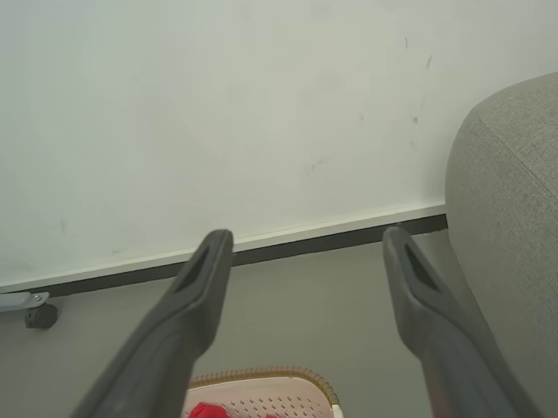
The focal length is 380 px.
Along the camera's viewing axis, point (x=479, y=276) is 43.6 cm out.
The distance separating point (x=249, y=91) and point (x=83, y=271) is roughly 58.9 cm.
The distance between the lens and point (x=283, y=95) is 64.4 cm.
